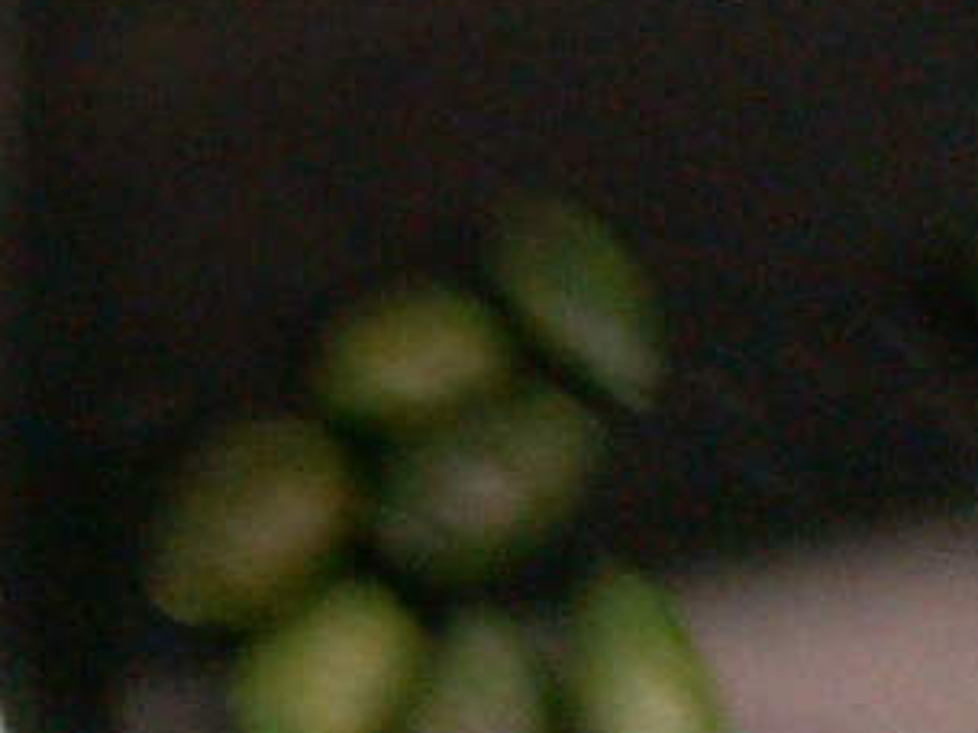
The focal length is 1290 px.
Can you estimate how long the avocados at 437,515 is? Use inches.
3.9 inches
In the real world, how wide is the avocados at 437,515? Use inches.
2.4 inches
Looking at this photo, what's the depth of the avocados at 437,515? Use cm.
47.8 centimetres
